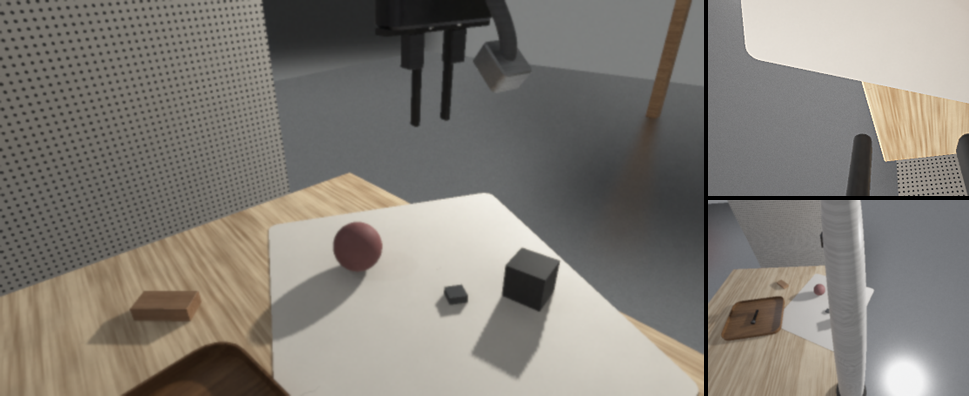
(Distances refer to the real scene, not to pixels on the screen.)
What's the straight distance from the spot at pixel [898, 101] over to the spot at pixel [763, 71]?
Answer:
The distance is about 1.107 m.
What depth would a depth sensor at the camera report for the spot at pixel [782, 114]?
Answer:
It's about 1.487 m away.
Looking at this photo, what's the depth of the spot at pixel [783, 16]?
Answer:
I'd say 0.232 m.
